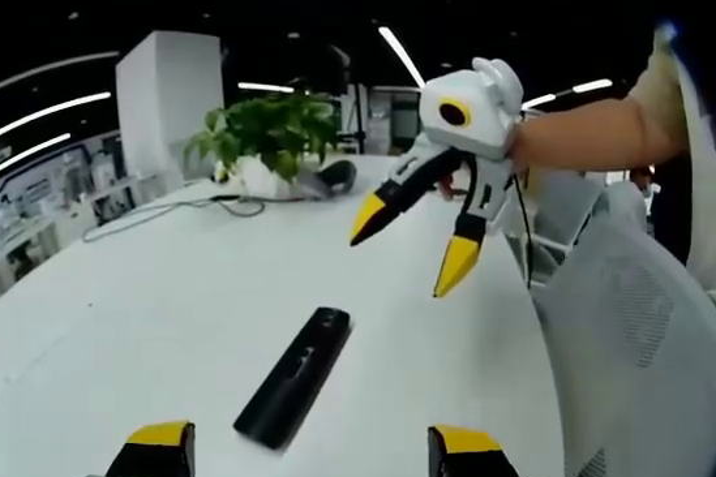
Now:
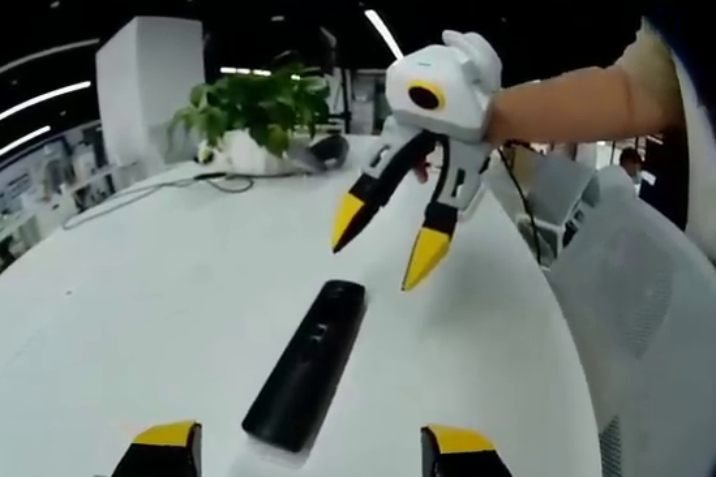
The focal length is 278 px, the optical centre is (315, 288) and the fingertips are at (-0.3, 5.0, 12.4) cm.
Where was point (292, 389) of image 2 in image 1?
[278, 398]
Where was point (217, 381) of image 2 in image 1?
[218, 389]
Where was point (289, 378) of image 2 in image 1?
[276, 389]
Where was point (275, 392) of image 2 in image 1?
[264, 400]
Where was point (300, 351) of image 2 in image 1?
[287, 368]
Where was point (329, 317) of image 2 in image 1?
[315, 341]
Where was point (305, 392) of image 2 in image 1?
[288, 402]
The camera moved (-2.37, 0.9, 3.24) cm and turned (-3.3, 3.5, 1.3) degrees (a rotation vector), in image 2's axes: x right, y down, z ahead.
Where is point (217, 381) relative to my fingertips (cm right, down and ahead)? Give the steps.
In image 1: (218, 389)
Lens distortion: too large to triangulate
Depth by eye ≈ 18.2 cm
Right of the camera ≈ -7.0 cm
Down from the camera ≈ 6.6 cm
From the fingertips = (right, down, depth) − fingertips = (-7.0, 6.6, 18.2) − (-0.3, 5.0, 12.4) = (-6.7, 1.6, 5.8) cm
Is that point where the fingertips would close? no
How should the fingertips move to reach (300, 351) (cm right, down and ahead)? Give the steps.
In image 1: (287, 368)
Lens distortion: small
With the camera's turn undone = (287, 368) rotated by (3.3, -3.5, -1.3) degrees = (272, 352)
Disparity in x = 272 − 300 = -28 px
Pixels from centre = 272 − 315 = -43 px
Depth = (focal length × move right − pixels from centre × move ahead) ÷ disparity = (278 × (-2.37) − (-43) × 3.24) ÷ (-28) = (-658.86 − (-139.32)) ÷ (-28) = -519.54 ÷ (-28) = 18.6 cm
Right of the camera = (x − centre x) × depth ÷ focal length = (300 − 315) × 18.6 ÷ 278 = -1.0 cm
Down from the camera = (y − centre y) × depth ÷ focal length = (351 − 288) × 18.6 ÷ 278 = 4.2 cm
From the fingertips = (right, down, depth) − fingertips = (-1.0, 4.2, 18.6) − (-0.3, 5.0, 12.4) = (-0.7, -0.8, 6.2) cm
Is that point where the fingertips would close? no
